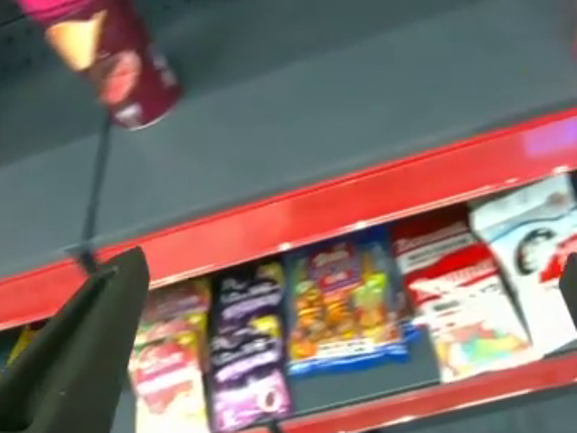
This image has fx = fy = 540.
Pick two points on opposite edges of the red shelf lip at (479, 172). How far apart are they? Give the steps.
Actual size ≈ 3.9 cm
Edge pixels: (470, 139), (485, 192)
Apparent size = √((485 − 470)² + (192 − 139)²) = 55 px
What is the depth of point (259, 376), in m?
0.750
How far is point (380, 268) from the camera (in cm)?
76.6
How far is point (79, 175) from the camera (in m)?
0.453
